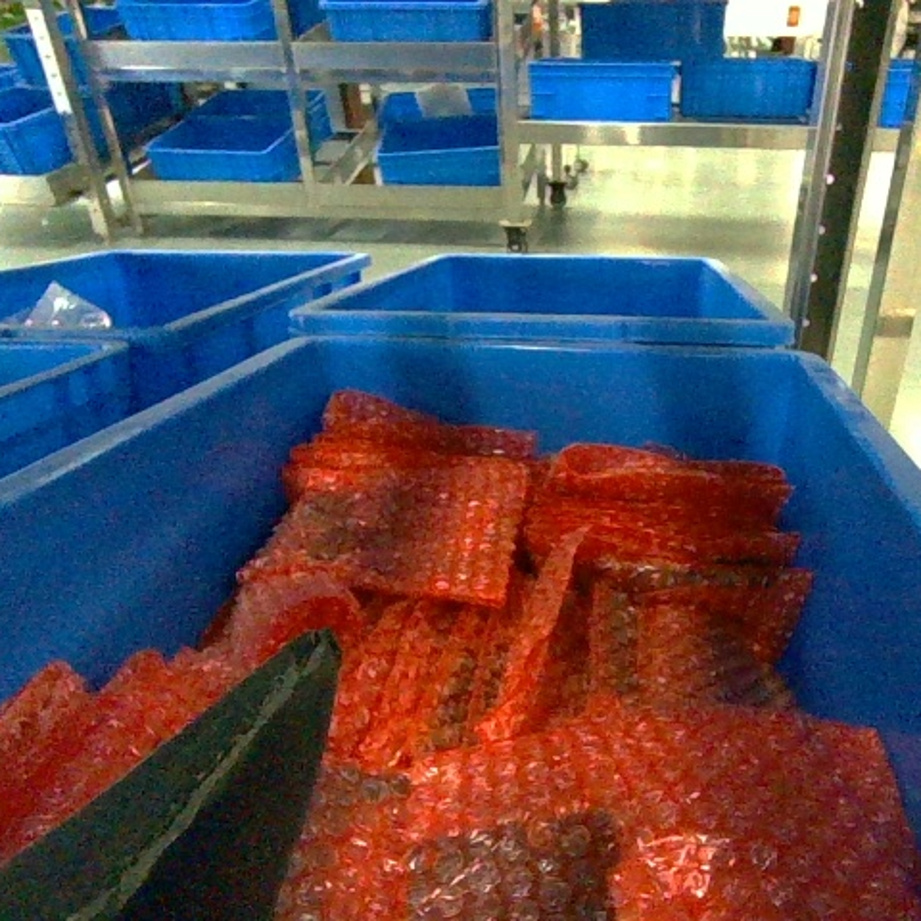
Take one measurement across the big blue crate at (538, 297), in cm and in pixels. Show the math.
Actual size: about 35.2 cm
Edge pixels: (333, 293), (770, 303)
Size in the image = sqrt((770 - 333)^2 + (303 - 293)^2) = 437 px
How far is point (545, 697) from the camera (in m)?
0.301
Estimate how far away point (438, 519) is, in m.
0.408
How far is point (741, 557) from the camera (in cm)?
41.3
